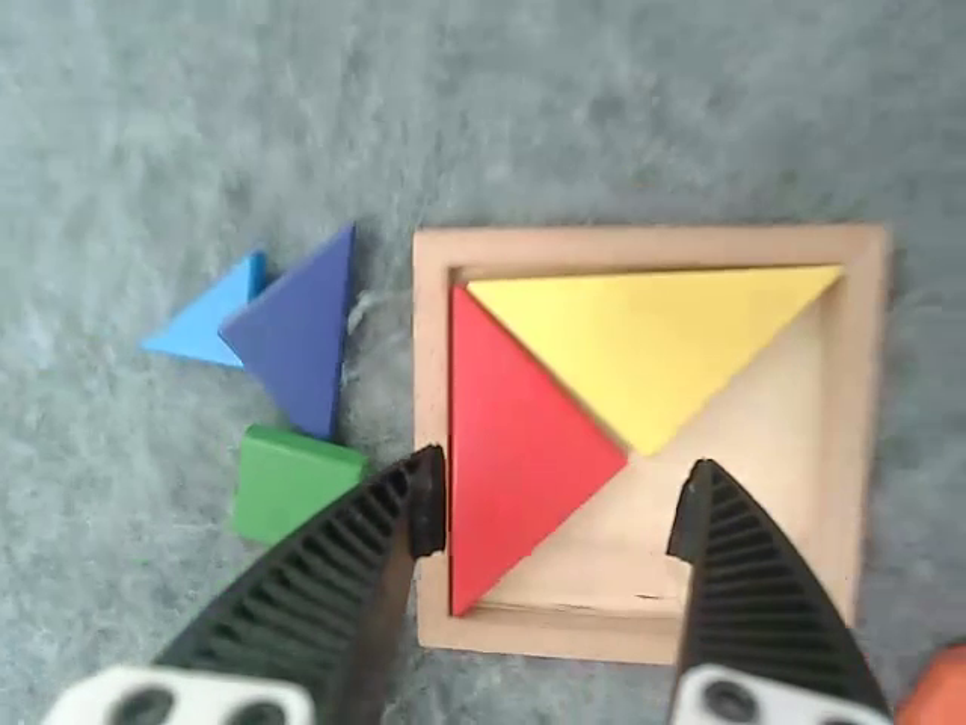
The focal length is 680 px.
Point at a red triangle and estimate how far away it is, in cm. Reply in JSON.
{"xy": [532, 456], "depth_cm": 19.6}
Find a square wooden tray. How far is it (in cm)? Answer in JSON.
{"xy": [796, 446], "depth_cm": 18.8}
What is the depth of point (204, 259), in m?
0.22
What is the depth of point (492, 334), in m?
0.19
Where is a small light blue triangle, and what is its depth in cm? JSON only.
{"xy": [189, 336], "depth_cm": 20.8}
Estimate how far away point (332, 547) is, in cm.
9.8
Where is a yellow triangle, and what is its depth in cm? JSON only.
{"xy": [642, 346], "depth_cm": 18.6}
